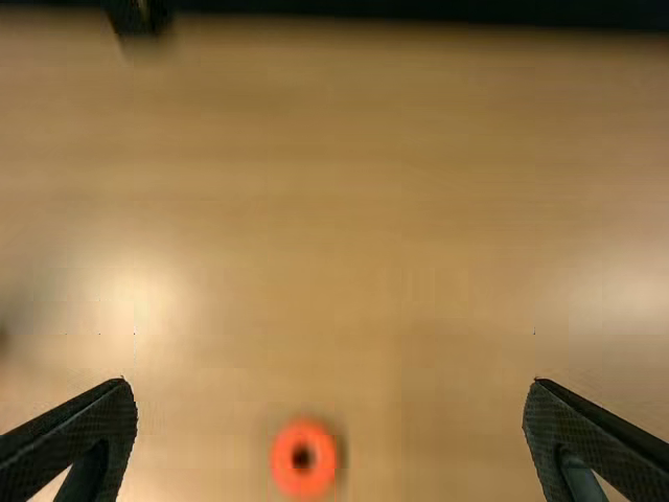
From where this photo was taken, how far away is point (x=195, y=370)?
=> 281 mm
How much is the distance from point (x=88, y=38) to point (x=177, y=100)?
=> 142 mm
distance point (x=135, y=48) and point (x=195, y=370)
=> 349 mm
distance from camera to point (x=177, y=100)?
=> 394 mm
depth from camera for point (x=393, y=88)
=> 410 mm
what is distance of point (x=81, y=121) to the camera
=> 379 mm
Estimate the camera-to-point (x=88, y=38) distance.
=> 430 mm
